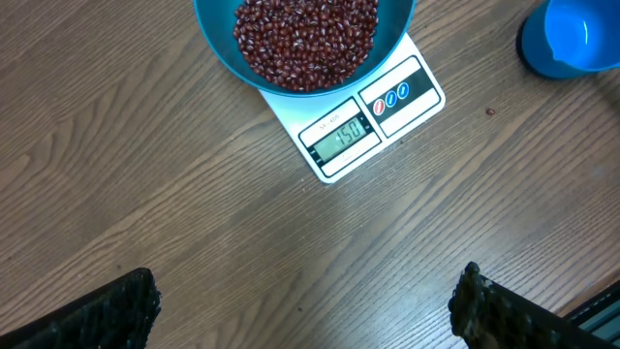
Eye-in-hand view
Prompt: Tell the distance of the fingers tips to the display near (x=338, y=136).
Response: The gap from the gripper tips to the display near (x=338, y=136) is around 0.240 m.

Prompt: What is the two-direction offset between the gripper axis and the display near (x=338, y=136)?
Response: To center the display near (x=338, y=136) on the tool axis, the gripper moves 0.028 m to the right and 0.034 m down.

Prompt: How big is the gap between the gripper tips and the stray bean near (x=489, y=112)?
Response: The stray bean near (x=489, y=112) is located 0.319 m from the end effector's fingertips.

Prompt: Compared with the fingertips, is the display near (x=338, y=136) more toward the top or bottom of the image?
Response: The display near (x=338, y=136) is closer to the top edge than the fingertips.

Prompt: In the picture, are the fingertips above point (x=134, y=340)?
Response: Yes.

